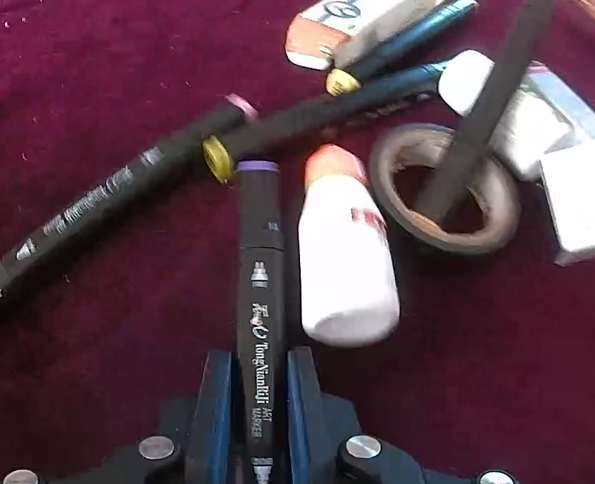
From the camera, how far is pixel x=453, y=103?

17.9 cm

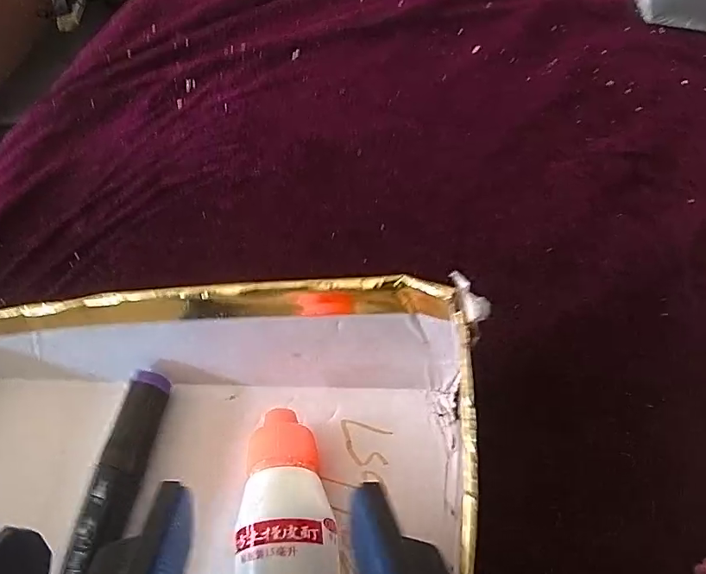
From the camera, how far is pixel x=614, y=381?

14.8 cm

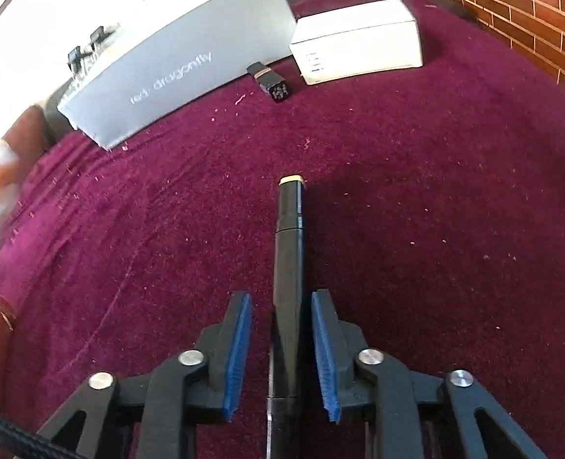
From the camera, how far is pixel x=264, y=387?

11.5 cm

